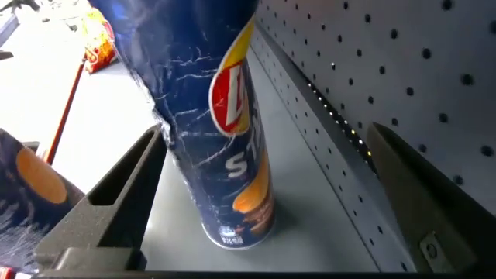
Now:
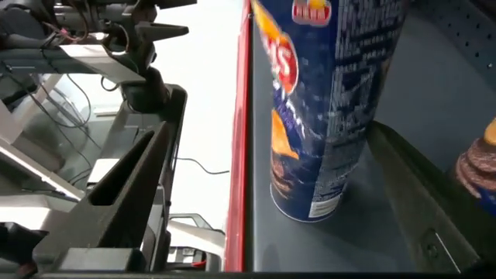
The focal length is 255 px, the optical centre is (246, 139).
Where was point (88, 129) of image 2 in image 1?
out of view
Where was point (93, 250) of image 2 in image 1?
on the gripper
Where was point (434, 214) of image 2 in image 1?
on the gripper
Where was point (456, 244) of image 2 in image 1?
on the gripper
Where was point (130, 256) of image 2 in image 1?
on the gripper
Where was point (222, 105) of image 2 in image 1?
hidden
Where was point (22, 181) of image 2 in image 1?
out of view
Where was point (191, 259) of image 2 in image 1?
out of view
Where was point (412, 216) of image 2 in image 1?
on the gripper
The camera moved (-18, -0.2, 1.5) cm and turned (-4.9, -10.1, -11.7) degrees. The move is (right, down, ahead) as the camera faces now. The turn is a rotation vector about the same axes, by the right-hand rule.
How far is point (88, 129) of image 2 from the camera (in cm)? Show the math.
Same point in image 1: out of view, so can't triangulate
Estimated depth: about 166.5 cm
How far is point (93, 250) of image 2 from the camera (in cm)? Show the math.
Same point in image 1: it moves with the camera, so can't triangulate
Estimated depth: about 6.5 cm
